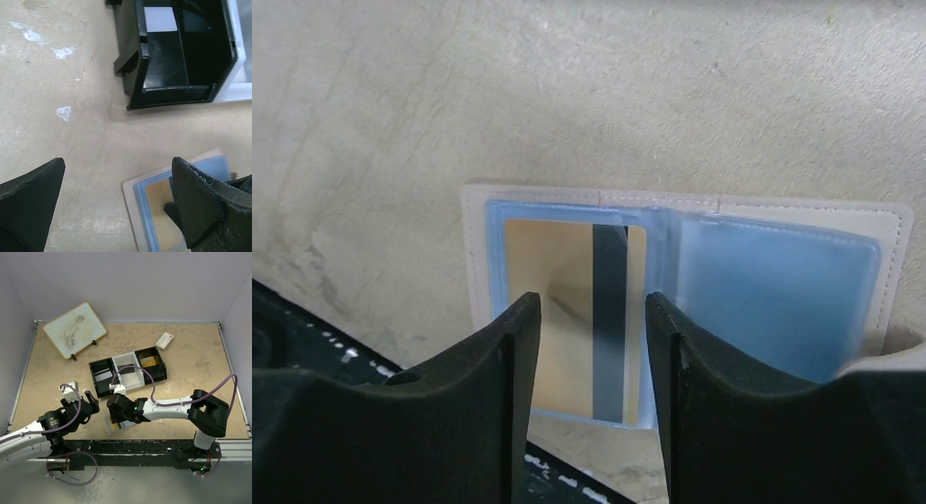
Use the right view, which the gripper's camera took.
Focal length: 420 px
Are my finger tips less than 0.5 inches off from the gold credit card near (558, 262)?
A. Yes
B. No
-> B. No
